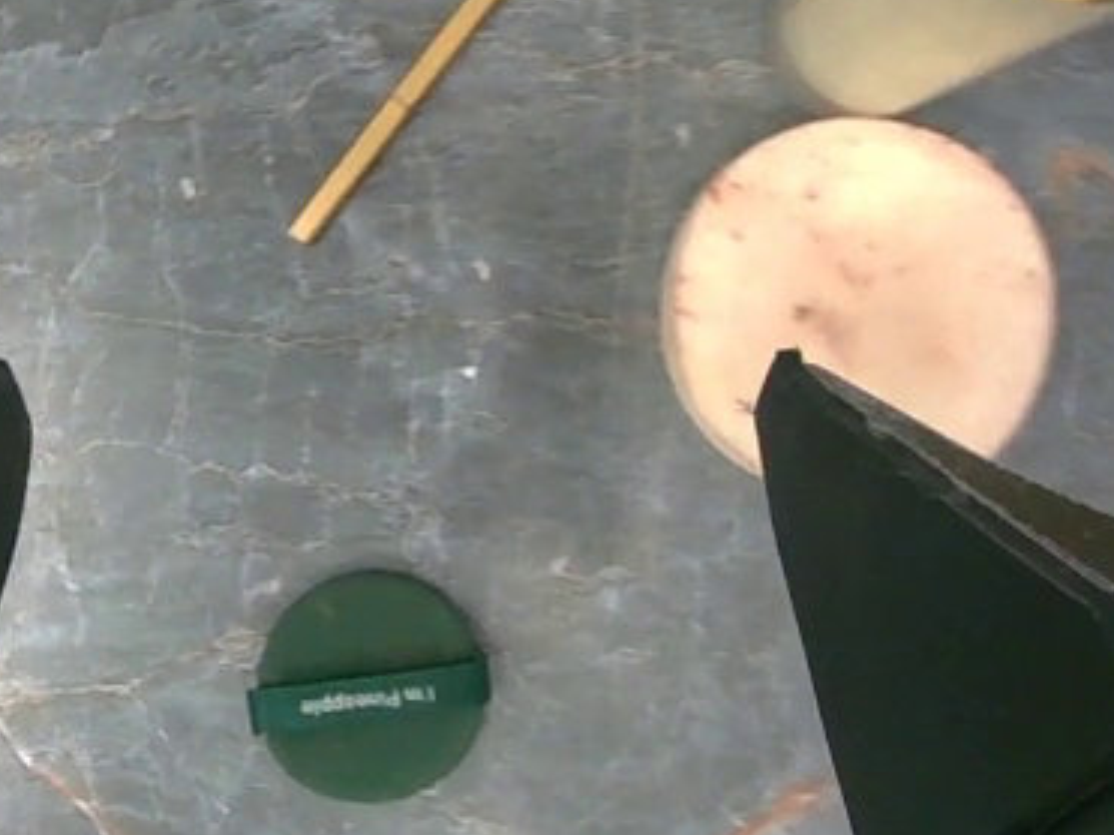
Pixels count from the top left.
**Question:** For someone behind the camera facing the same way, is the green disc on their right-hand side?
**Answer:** No.

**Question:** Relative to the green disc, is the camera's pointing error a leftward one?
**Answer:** No.

